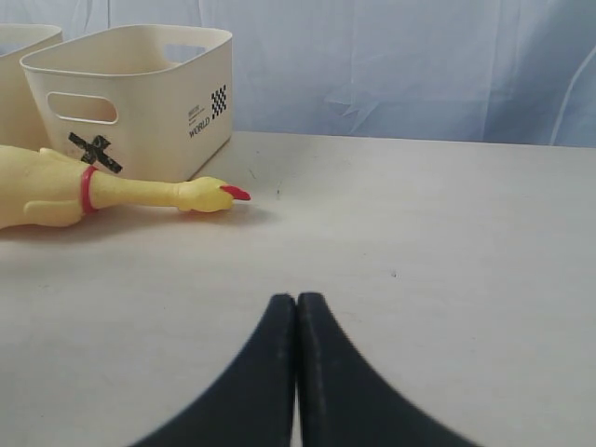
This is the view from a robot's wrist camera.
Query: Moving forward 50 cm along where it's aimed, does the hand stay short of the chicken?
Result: no
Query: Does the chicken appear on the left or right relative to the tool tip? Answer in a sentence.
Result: For the chicken, it's left.
